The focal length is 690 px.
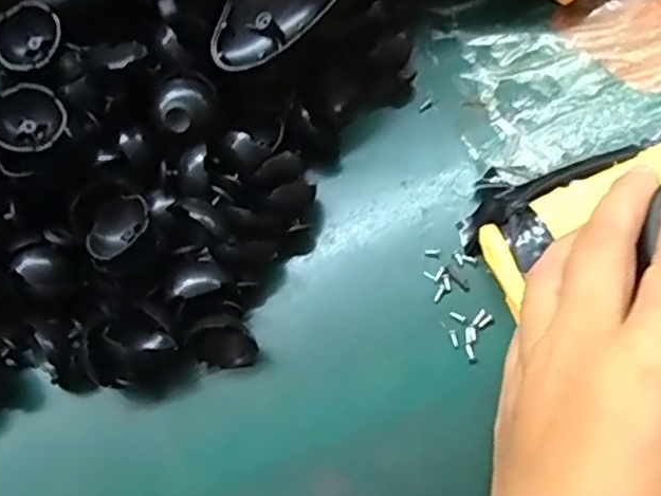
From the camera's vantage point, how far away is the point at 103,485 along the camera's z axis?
263 millimetres

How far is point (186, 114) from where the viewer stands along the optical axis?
0.27 metres

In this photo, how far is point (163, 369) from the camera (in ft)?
0.86

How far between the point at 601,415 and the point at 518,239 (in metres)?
0.10

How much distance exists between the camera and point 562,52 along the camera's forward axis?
1.024ft

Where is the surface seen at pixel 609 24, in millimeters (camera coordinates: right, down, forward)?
(129, -103, 316)

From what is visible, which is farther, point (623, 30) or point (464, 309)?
point (623, 30)

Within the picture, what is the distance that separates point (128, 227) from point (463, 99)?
156mm

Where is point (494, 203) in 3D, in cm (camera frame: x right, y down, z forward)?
(6.7, -1.8, 28.1)

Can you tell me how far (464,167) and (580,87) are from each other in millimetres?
65

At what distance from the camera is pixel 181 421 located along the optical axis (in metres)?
0.27

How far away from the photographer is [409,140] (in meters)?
0.30

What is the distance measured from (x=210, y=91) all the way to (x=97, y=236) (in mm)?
75

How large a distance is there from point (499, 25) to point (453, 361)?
163 millimetres

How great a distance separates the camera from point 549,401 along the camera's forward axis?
185 millimetres

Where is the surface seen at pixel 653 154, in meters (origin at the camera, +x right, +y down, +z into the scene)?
(0.129, -0.037, 0.274)

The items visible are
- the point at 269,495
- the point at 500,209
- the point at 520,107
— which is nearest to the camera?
the point at 269,495

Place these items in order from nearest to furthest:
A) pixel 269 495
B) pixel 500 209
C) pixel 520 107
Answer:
pixel 269 495, pixel 500 209, pixel 520 107

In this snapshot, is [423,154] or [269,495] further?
[423,154]

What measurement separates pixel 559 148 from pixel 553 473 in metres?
0.16

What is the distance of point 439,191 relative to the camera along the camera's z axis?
29.2cm

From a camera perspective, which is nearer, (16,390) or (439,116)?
(16,390)

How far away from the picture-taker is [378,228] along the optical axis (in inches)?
11.48
